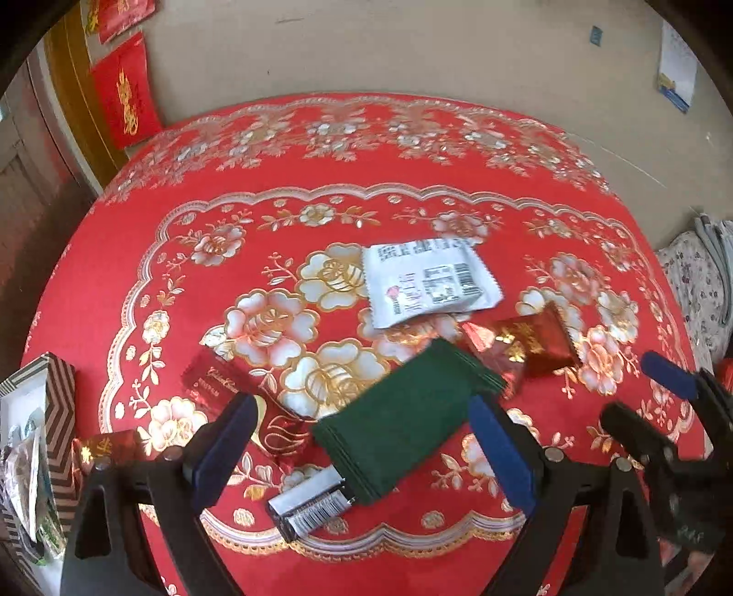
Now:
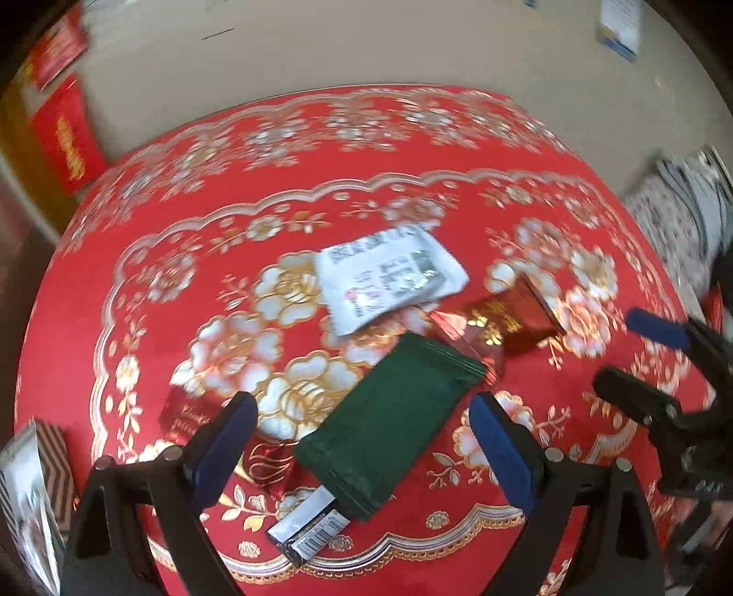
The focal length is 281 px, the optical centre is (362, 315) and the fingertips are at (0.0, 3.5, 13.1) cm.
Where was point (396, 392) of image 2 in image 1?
[421, 388]
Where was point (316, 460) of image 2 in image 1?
[330, 442]
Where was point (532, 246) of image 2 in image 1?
[564, 279]
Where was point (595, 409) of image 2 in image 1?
[597, 444]
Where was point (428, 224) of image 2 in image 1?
[472, 241]
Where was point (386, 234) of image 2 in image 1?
[434, 242]
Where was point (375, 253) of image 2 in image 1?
[420, 258]
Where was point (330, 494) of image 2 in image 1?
[338, 475]
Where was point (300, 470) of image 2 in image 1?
[314, 447]
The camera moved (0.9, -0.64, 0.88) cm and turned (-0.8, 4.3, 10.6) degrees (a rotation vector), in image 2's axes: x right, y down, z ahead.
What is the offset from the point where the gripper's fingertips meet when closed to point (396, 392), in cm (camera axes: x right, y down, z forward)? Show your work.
Same point in image 1: (421, 388)
Lens distortion: small
Corrected for the turn = (421, 388) rotated by (0.8, -4.3, -10.6) degrees = (411, 373)
Shift in y = 373 - 392 = -19 px
Pixels from centre = 373 - 315 = 58 px
Depth = (focal length × move down - pixels from centre × move ahead) / shift = (281 × (-0.64) - 58 × 0.88) / (-19) = (-179.84 - 51.04) / (-19) = -230.88 / (-19) = 12.2 cm
Right of the camera = (x - centre x) × depth / focal length = (396 - 362) × 12.2 / 281 = 1.5 cm
Down from the camera = (y - centre y) × depth / focal length = (392 - 315) × 12.2 / 281 = 3.3 cm
Offset = (right, down, depth) - fingertips = (1.5, 3.3, 12.2) - (0.0, 3.5, 13.1) = (1.5, -0.2, -0.9) cm
Would closing now pinch that exact spot? yes
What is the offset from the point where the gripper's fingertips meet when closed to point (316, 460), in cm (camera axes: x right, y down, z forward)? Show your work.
Same point in image 1: (330, 442)
Lens distortion: too large to triangulate
Estimated depth ≈ 11.3 cm
Right of the camera ≈ -2.0 cm
Down from the camera ≈ 6.5 cm
Offset = (right, down, depth) - fingertips = (-2.0, 6.5, 11.3) - (0.0, 3.5, 13.1) = (-2.0, 3.0, -1.8) cm
Would closing now pinch that exact spot? no
